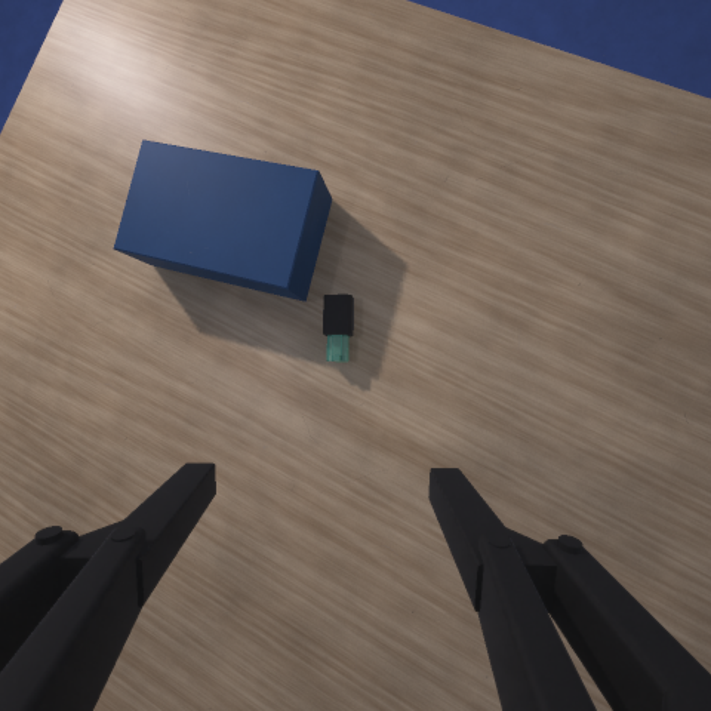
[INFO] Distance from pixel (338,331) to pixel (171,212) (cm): 11 cm
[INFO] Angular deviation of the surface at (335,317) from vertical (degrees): 90 deg
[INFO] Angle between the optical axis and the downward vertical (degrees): 9 deg
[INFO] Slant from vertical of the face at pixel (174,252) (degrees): 89 deg
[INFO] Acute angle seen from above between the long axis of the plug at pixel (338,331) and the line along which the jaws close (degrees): 90 deg
